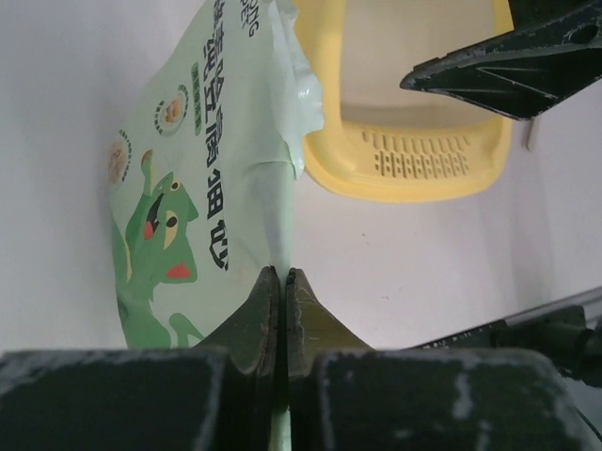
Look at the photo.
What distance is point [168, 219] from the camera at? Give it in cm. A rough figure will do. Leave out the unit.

21

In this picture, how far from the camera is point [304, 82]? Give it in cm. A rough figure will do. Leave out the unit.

15

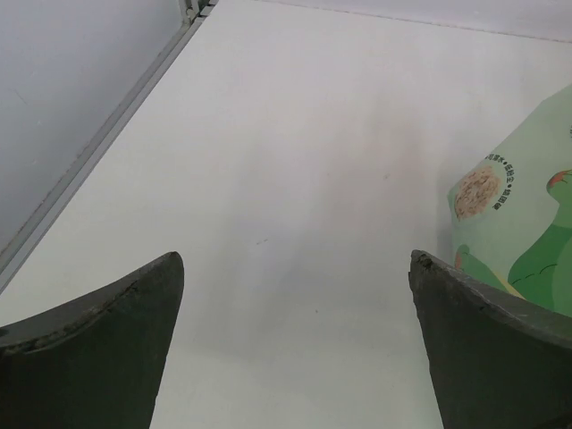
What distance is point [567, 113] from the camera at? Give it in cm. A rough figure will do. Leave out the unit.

21

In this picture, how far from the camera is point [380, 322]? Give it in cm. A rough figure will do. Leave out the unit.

24

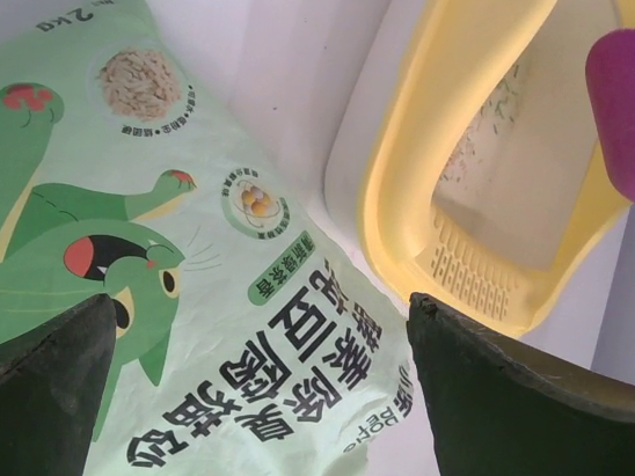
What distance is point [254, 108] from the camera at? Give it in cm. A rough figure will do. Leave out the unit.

36

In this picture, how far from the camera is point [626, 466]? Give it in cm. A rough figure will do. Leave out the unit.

6

